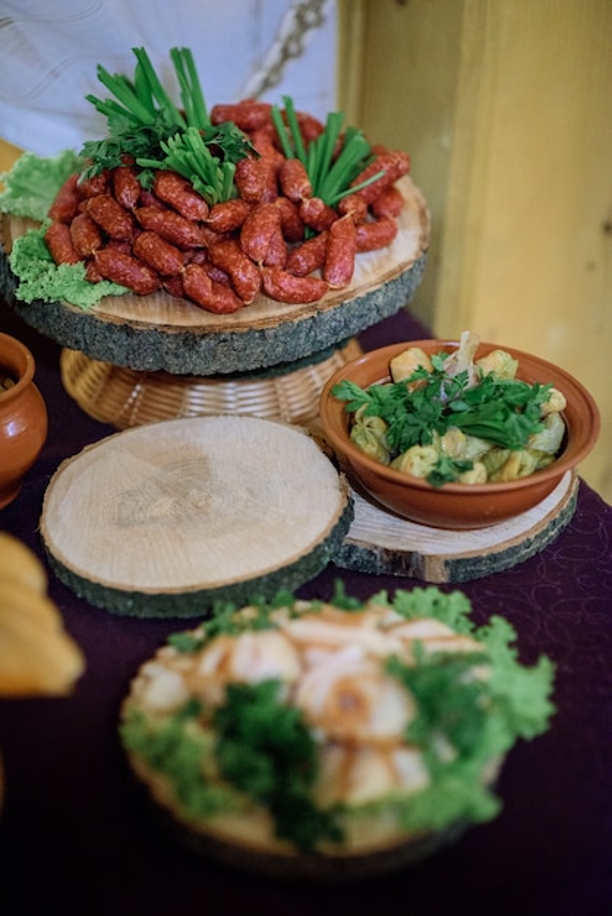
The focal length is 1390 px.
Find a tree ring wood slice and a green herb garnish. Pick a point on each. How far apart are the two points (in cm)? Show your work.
Tree ring wood slice: pixel (193, 515), depth ≈ 105.0 cm
Green herb garnish: pixel (450, 410), depth ≈ 108.7 cm
Difference across the image ≈ 21.4 cm
Depth difference = 108.7 - 105.0 = 3.7 cm
Straight-line distance = sqrt(difference across the image^2 + depth difference^2) = sqrt(21.4^2 + 3.7^2) = 21.7 cm
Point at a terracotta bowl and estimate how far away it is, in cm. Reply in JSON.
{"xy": [457, 495], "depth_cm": 101.8}
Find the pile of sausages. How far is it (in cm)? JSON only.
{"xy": [233, 229], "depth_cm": 119.7}
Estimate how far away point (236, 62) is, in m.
1.57
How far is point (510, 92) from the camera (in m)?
1.45
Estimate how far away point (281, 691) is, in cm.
85.3
